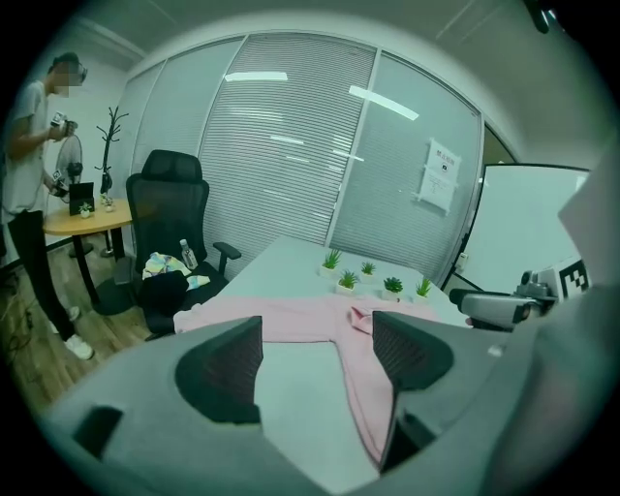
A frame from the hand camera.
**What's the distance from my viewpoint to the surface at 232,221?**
0.960 m.

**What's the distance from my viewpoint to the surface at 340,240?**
0.993 m.

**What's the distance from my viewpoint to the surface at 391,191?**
0.884 m.

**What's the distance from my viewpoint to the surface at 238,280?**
0.397 m.

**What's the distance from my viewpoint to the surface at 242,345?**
0.062 m.

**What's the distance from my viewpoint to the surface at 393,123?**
0.740 m.

